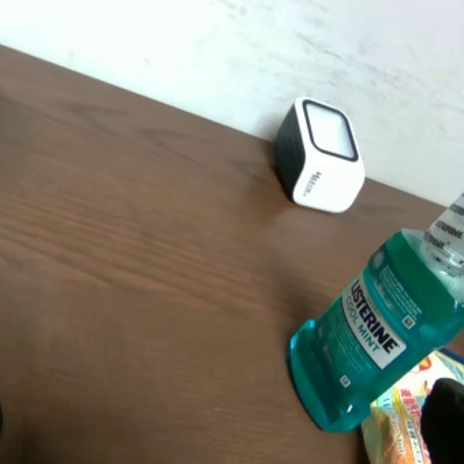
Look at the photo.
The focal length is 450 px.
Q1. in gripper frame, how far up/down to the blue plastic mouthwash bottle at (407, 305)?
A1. Down by 63 millimetres.

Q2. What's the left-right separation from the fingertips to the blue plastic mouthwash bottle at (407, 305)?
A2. Right by 109 millimetres.

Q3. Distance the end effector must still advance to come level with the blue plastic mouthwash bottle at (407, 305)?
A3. Around 133 millimetres.

